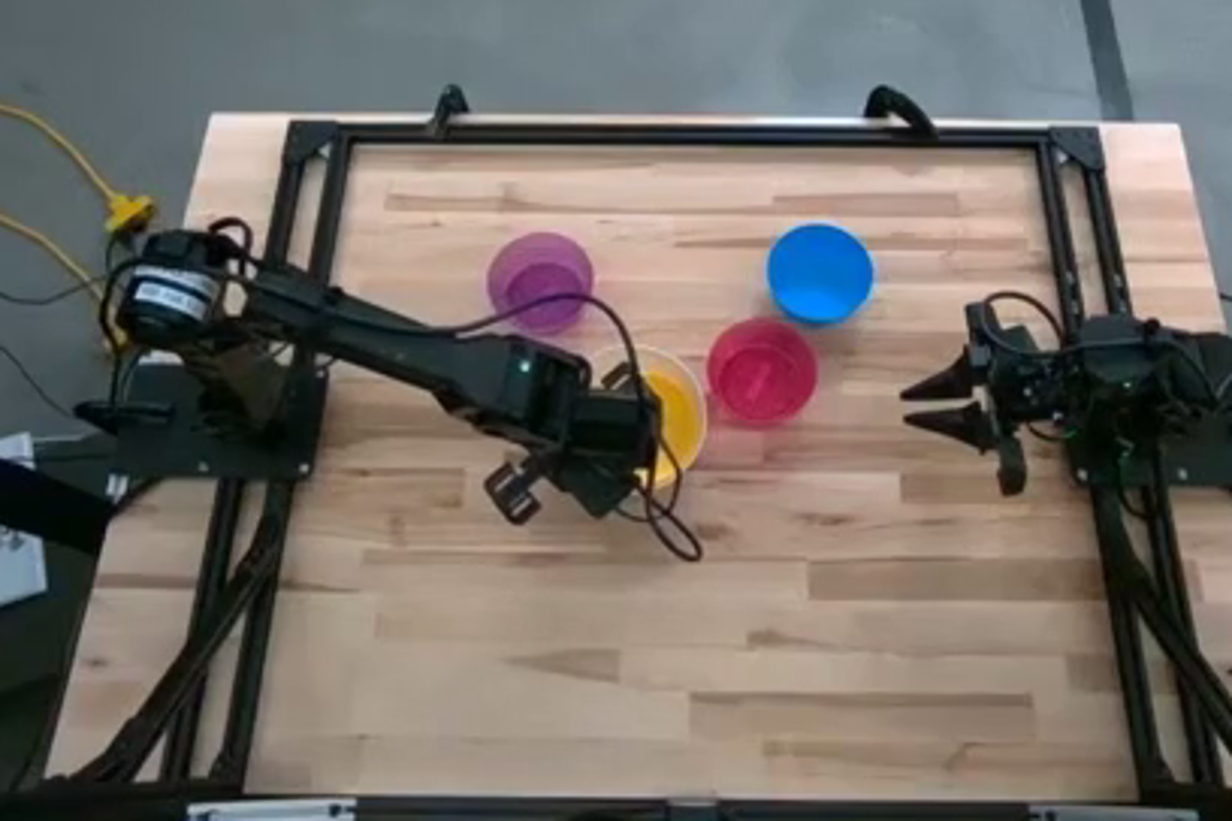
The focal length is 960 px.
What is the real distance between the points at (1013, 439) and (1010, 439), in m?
0.003
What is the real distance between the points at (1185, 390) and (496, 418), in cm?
59.6
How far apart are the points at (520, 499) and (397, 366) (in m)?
0.24
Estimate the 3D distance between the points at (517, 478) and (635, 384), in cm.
14.0
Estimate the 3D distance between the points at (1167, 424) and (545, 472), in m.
0.59
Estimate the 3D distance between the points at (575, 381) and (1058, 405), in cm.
44.1
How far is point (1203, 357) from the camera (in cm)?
85.5
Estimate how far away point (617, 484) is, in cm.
85.9
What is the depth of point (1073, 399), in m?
0.87
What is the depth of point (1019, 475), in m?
0.84
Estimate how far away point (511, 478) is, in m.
0.90
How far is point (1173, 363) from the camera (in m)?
0.86
